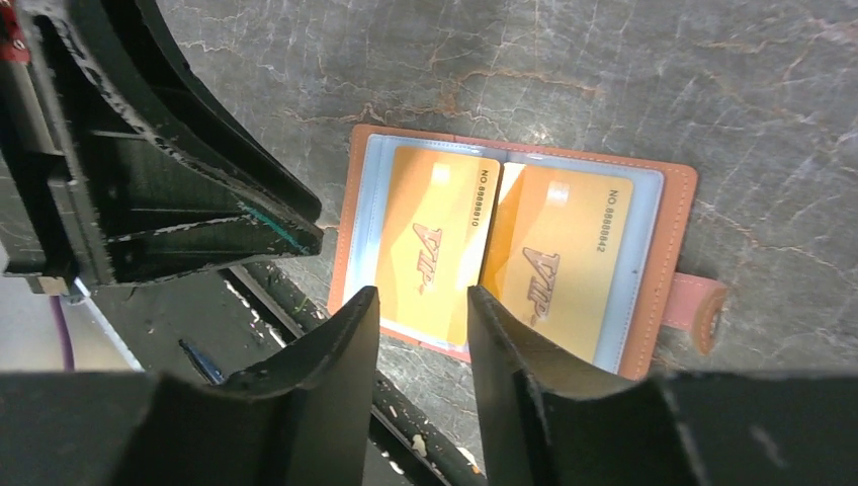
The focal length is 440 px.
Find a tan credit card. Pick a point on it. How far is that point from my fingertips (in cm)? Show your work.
Where the fingertips would meet: at (423, 295), depth: about 14.9 cm
Tan credit card: at (562, 215), depth: about 18.1 cm
Ahead = object depth - fingertip depth = 18.1 - 14.9 = 3.2 cm
Right of the fingertips: about 5.7 cm
Down from the fingertips: about -2.9 cm
Straight-line distance = sqrt(ahead^2 + right^2 + down^2) = sqrt(3.2^2 + 5.7^2 + (-2.9)^2) = 7.2 cm
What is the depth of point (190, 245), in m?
0.17
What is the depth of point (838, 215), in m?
0.15
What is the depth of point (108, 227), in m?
0.14
